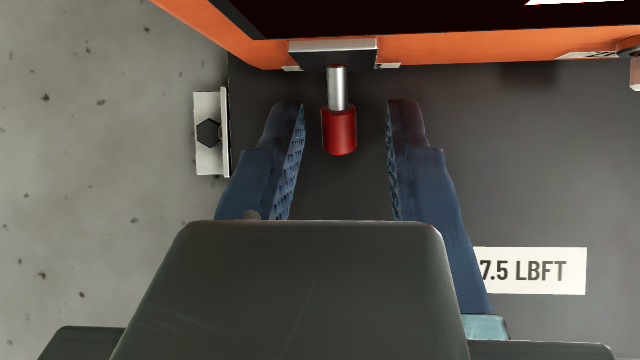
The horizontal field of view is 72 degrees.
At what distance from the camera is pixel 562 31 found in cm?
12.2

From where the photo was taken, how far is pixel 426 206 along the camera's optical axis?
4.10 inches

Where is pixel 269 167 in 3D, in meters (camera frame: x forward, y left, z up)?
(0.124, 0.014, 0.004)

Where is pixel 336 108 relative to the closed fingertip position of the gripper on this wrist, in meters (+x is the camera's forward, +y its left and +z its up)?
(-0.017, 0.004, 0.002)

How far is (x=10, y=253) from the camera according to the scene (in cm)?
23.0

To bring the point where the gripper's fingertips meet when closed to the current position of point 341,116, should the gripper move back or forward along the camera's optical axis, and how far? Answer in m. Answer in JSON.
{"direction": "back", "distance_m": 0.018}

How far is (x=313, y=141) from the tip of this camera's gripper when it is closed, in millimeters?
26

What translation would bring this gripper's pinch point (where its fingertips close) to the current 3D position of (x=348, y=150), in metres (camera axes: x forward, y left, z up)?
(-0.011, -0.001, -0.012)

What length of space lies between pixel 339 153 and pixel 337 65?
0.03m

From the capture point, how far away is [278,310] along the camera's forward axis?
40 mm

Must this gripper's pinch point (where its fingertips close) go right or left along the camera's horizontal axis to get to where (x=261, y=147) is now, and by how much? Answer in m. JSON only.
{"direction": "left", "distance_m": 0.027}

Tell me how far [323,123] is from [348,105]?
11 mm

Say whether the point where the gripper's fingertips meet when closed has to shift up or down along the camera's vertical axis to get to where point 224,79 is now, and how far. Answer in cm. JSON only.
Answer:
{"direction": "up", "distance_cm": 2.5}

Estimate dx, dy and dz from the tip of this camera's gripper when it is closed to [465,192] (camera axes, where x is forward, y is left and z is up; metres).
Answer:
(0.018, -0.051, -0.028)

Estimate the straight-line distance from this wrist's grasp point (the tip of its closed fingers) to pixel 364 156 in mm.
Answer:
26

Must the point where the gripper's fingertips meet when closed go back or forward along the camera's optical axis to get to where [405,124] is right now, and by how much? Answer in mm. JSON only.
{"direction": "back", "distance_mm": 25}

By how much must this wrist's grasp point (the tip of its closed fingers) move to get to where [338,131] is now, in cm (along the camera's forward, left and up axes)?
(-1.6, 0.3, -0.6)

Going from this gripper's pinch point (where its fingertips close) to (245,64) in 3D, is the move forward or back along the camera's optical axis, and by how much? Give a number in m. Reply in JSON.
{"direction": "forward", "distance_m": 0.022}

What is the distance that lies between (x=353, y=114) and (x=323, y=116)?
1.0 centimetres

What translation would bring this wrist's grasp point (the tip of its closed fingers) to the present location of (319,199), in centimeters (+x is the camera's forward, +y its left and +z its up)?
(2.4, 1.0, -3.1)
